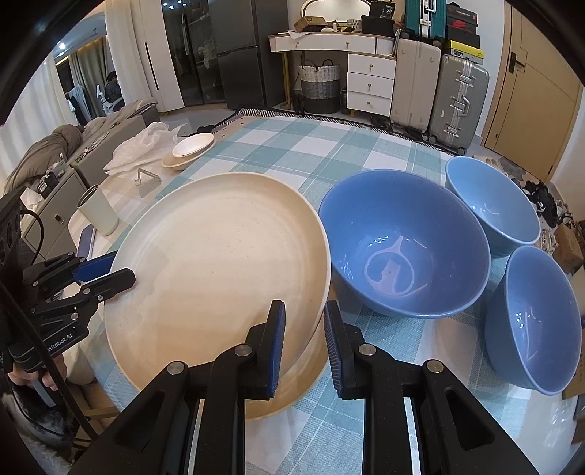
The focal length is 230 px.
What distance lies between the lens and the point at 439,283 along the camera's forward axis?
223 millimetres

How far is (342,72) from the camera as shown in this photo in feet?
5.037

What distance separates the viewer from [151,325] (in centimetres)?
16.0

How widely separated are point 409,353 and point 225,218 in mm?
238

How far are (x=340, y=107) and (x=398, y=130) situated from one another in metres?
0.640

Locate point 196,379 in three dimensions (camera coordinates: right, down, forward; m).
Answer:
(-0.039, 0.047, 0.066)

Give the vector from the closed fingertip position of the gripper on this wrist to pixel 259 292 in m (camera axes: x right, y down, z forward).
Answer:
(-0.034, -0.004, 0.040)

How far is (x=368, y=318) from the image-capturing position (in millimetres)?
236

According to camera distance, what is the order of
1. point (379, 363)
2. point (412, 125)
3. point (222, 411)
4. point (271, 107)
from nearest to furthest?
point (222, 411)
point (379, 363)
point (412, 125)
point (271, 107)

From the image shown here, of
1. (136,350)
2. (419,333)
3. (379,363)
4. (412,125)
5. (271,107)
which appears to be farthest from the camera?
(271,107)

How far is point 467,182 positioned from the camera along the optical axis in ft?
0.945

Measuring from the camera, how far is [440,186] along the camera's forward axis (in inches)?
9.00

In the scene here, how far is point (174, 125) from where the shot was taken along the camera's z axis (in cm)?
215.0

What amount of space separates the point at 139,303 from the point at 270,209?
154mm

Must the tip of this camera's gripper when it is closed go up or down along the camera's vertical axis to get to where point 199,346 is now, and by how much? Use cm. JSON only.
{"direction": "down", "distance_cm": 3.9}

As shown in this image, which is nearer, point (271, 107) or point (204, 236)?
point (204, 236)

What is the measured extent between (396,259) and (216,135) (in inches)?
77.62

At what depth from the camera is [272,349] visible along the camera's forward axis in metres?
0.081

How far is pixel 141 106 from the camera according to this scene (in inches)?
44.93

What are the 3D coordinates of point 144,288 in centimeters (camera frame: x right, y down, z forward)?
(-15.2, 3.5, 17.5)

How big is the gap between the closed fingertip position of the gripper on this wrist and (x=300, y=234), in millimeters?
67

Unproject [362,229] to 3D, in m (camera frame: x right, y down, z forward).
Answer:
(0.074, -0.026, 0.263)

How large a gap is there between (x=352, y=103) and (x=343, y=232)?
193.4 centimetres

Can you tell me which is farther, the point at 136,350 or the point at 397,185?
the point at 397,185

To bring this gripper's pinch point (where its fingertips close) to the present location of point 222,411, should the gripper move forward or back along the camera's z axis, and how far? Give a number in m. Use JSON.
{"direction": "back", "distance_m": 0.081}

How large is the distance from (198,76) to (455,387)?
331.2cm

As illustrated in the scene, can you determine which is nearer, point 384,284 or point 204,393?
point 204,393
